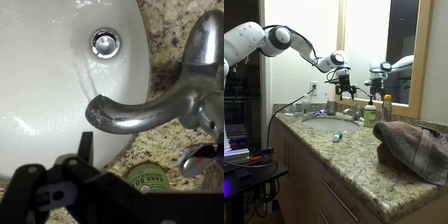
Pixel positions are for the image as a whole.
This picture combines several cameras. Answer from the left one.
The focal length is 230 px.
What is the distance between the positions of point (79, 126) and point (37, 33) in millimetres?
189

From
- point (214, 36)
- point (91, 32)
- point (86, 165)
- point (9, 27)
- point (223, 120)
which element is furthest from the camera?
point (91, 32)

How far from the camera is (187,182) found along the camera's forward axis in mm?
423

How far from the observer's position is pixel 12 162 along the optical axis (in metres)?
0.43

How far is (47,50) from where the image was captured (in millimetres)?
401

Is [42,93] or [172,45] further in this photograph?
[42,93]

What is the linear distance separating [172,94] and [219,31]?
0.283ft

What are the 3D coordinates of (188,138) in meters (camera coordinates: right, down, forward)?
(0.118, 0.041, 0.354)

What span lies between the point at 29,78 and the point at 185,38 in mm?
284

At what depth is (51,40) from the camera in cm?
39.3

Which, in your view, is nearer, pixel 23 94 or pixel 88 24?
pixel 88 24

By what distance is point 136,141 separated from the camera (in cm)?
35.1

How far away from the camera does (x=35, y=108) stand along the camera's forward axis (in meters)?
0.44

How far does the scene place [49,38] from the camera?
0.39 m

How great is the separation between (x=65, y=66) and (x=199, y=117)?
0.896 ft

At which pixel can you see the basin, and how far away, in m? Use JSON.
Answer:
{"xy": [33, 62], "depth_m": 0.406}

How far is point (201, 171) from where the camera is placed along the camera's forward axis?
16.2 centimetres

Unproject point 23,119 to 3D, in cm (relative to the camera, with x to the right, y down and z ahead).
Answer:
(-17.2, 1.5, 44.2)
